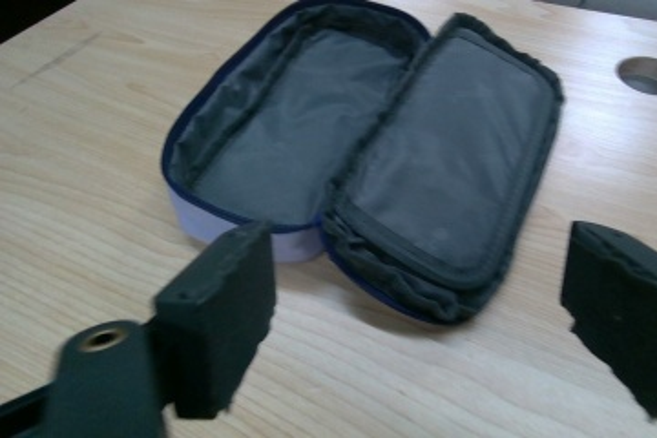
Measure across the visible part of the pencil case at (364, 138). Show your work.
True span ≈ 22.3 cm
Edge pixels: (209, 82), (530, 198)
Apparent span = √((530 − 209)² + (198 − 82)²) = 341 px
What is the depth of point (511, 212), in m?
0.216
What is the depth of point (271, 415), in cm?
17.8
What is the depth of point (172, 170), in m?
0.222
